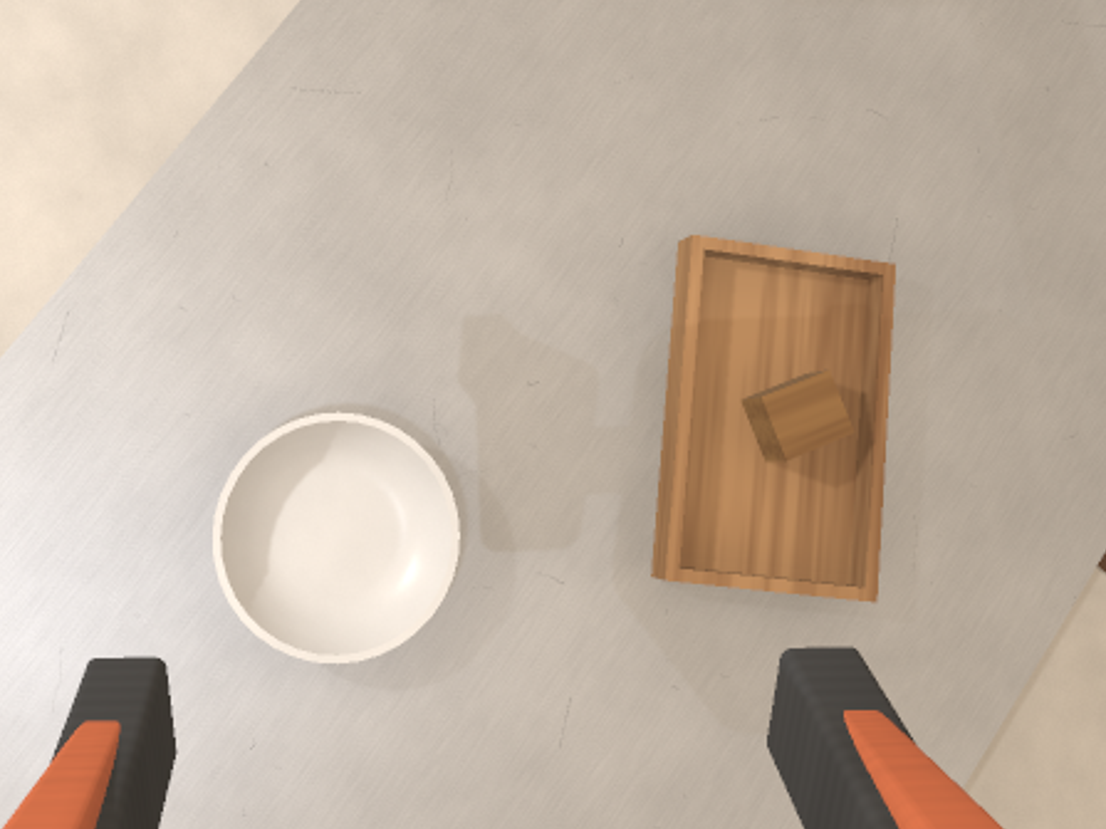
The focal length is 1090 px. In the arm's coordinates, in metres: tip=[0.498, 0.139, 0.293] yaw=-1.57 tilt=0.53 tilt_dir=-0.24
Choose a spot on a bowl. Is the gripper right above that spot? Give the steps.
Bowl: pixel (335, 538)
Going straight down, the gripper lands at: (319, 547)
Gap right in the picture ≈ 0.006 m
Gap up in the picture ≈ 0.004 m
Picture right, in the arm's axes = (cos(yaw), sin(yaw)) = (cos(-1.57), sin(-1.57)) = (0.001, -1.000)
Picture up, in the arm's axes = (-sin(yaw), cos(yaw)) = (1.000, 0.001)
Move = gap right × picture right + gap up × picture up = 0.006 × (0.001, -1.000) + 0.004 × (1.000, 0.001) = (0.004, -0.006) m
New position = tip + move = (0.498, 0.139) + (0.004, -0.006) = (0.502, 0.133) m
Length of the move = √(0.004² + (-0.006)²) = 0.007 m
Lined up (within 0.02 m)? 0.007 < 0.02, so yes
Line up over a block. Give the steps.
Block: pixel (797, 416)
Going straight down, the gripper lands at: (319, 547)
Gap right in the picture ≈ 0.185 m
Gap up in the picture ≈ 0.047 m
Picture right, in the arm's axes = (cos(yaw), sin(yaw)) = (cos(-1.57), sin(-1.57)) = (0.001, -1.000)
Picture up, in the arm's axes = (-sin(yaw), cos(yaw)) = (1.000, 0.001)
Move = gap right × picture right + gap up × picture up = 0.185 × (0.001, -1.000) + 0.047 × (1.000, 0.001) = (0.047, -0.185) m
New position = tip + move = (0.498, 0.139) + (0.047, -0.185) = (0.545, -0.046) m
Length of the move = √(0.047² + (-0.185)²) = 0.191 m
Lined up before moving (within 0.02 m)? 0.191 ≥ 0.02, so no
